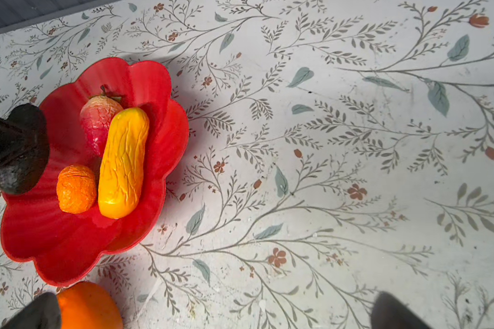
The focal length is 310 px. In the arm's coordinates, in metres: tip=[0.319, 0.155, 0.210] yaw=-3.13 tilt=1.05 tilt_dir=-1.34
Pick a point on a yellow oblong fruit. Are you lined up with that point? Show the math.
Yellow oblong fruit: at (128, 129)
Going straight down, the gripper lands at: (302, 324)
Error right in the picture: about -0.163 m
Error up in the picture: about 0.184 m
Picture right, in the arm's axes = (cos(yaw), sin(yaw)) = (cos(-3.13), sin(-3.13)) = (-1.000, -0.012)
Picture up, in the arm's axes = (-sin(yaw), cos(yaw)) = (0.012, -1.000)
Move = error right * picture right + error up * picture up = -0.163 * (-1.000, -0.012) + 0.184 * (0.012, -1.000) = (0.165, -0.182) m
Goal = tip + move = (0.319, 0.155) + (0.165, -0.182) = (0.484, -0.027) m
Distance to move = sqrt(0.165^2 + (-0.182)^2) = 0.246 m
Lined up (within 0.02 m)? 0.246 >= 0.02, so no
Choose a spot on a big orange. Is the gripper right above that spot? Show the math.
Big orange: at (91, 328)
Going straight down, the gripper lands at: (302, 324)
Error right in the picture: about -0.168 m
Error up in the picture: about -0.001 m
Picture right, in the arm's axes = (cos(yaw), sin(yaw)) = (cos(-3.13), sin(-3.13)) = (-1.000, -0.012)
Picture up, in the arm's axes = (-sin(yaw), cos(yaw)) = (0.012, -1.000)
Move = error right * picture right + error up * picture up = -0.168 * (-1.000, -0.012) + (-0.001) * (0.012, -1.000) = (0.168, 0.003) m
Goal = tip + move = (0.319, 0.155) + (0.168, 0.003) = (0.487, 0.158) m
Distance to move = sqrt(0.168^2 + 0.003^2) = 0.168 m
Lined up (within 0.02 m)? 0.168 >= 0.02, so no
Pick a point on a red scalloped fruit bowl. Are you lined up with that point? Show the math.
Red scalloped fruit bowl: at (67, 241)
Going straight down, the gripper lands at: (302, 324)
Error right in the picture: about -0.244 m
Error up in the picture: about 0.080 m
Picture right, in the arm's axes = (cos(yaw), sin(yaw)) = (cos(-3.13), sin(-3.13)) = (-1.000, -0.012)
Picture up, in the arm's axes = (-sin(yaw), cos(yaw)) = (0.012, -1.000)
Move = error right * picture right + error up * picture up = -0.244 * (-1.000, -0.012) + 0.080 * (0.012, -1.000) = (0.245, -0.077) m
Goal = tip + move = (0.319, 0.155) + (0.245, -0.077) = (0.564, 0.078) m
Distance to move = sqrt(0.245^2 + (-0.077)^2) = 0.257 m
Lined up (within 0.02 m)? 0.257 >= 0.02, so no
